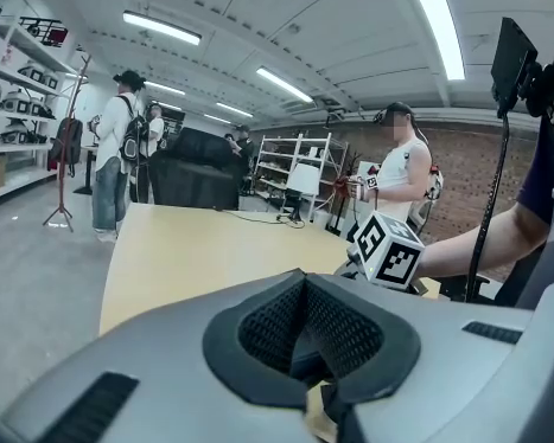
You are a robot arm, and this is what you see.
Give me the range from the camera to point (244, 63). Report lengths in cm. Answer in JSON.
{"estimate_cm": 269.9}
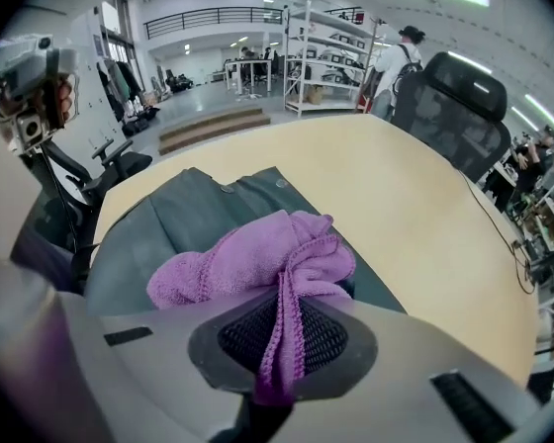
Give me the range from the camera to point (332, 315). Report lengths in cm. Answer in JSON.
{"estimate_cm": 6.9}
